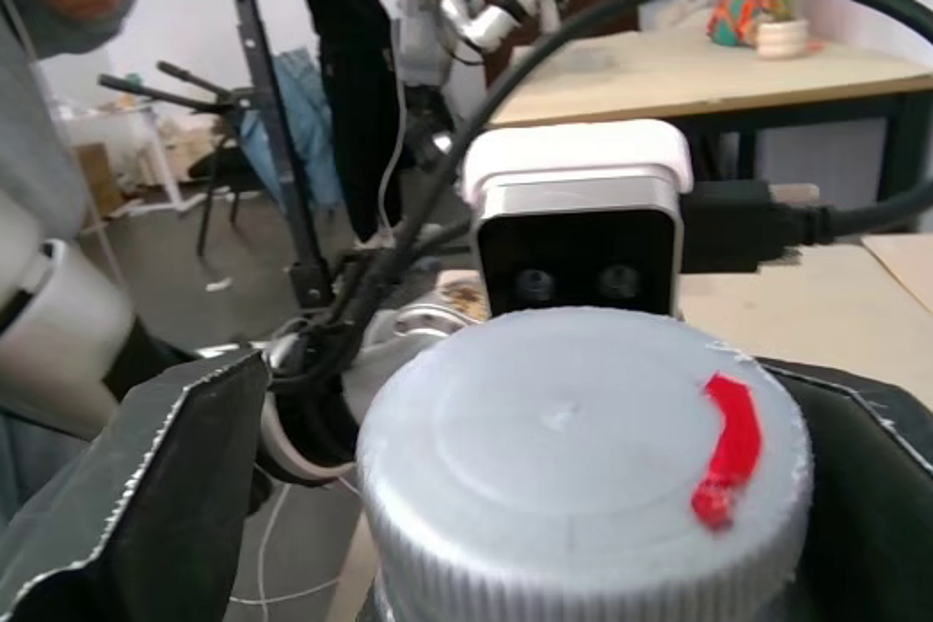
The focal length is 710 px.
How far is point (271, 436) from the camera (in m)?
0.284
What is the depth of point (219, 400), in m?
0.078
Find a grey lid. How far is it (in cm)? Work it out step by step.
Location: (534, 454)
Opposite edges: (363, 483), (809, 483)
Apparent size = 809 - 363 = 446 px
Real size ≈ 4.5 cm
Distance = focal length × real size / apparent size = 710 × 4.5 / 446 = 7.2 cm
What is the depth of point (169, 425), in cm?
6.9
